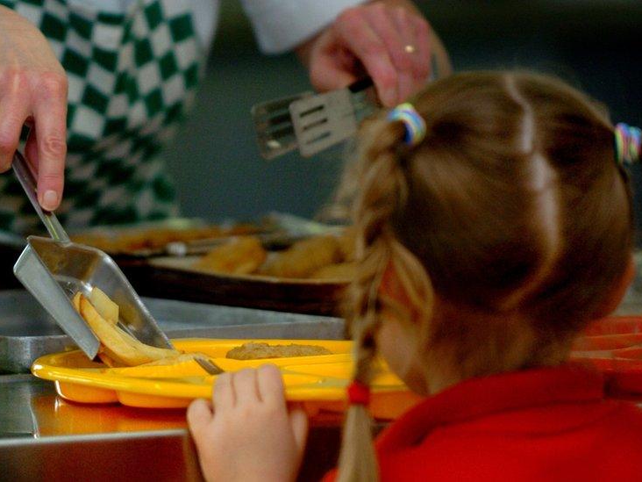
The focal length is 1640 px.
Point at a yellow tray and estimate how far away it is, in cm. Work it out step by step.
Location: (198, 384)
Endpoints: (38, 376), (390, 373)
Apparent size = √((390 − 38)² + (376 − 373)²) = 352 px
Actual size ≈ 24.7 cm
Depth = focal length × actual size ÷ apparent size = 1640 × 24.7 ÷ 352 = 115.1 cm
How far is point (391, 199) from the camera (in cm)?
104.4
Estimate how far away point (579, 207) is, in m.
1.04
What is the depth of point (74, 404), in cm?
116.5
